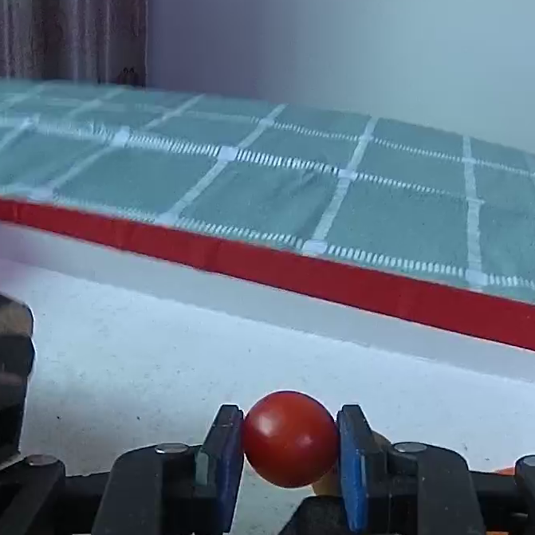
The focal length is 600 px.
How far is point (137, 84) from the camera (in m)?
1.306
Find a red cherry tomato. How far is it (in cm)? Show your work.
Pixel: (288, 428)
Edges: (260, 399), (319, 477)
Size in pixels = sqrt((319 - 260)**2 + (477 - 399)**2) = 98 px
True size ~ 2.2 cm
Distance = focal length * true size / size in pixels = 600 * 2.2 / 98 = 13.5 cm
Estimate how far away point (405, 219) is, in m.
0.371
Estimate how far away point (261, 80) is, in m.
1.175
